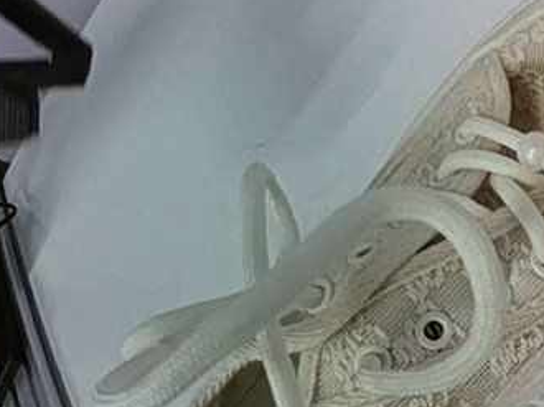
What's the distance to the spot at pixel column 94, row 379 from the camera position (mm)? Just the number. 336
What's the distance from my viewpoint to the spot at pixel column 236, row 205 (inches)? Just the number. 11.4
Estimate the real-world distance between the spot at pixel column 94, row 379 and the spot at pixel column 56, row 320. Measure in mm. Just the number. 79
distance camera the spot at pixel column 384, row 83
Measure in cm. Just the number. 24.4
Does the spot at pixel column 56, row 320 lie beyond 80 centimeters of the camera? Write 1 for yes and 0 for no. 0
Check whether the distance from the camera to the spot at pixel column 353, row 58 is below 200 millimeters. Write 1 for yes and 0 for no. 0
